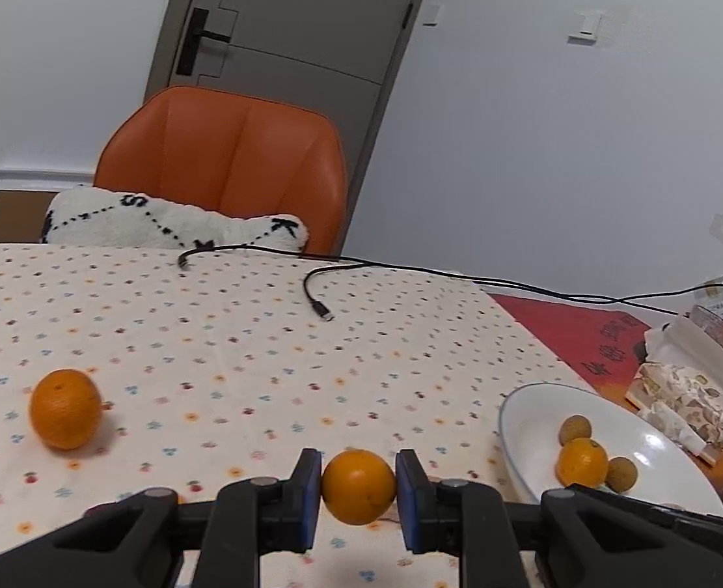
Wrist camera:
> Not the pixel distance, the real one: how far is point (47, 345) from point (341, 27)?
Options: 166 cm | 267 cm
166 cm
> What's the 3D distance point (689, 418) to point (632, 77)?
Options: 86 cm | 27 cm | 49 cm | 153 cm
86 cm
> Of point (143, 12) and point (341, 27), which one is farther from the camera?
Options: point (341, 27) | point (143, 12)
point (341, 27)
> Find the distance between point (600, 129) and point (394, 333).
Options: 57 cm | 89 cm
89 cm
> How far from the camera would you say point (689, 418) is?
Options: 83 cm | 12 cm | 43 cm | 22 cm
43 cm
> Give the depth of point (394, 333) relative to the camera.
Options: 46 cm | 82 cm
46 cm
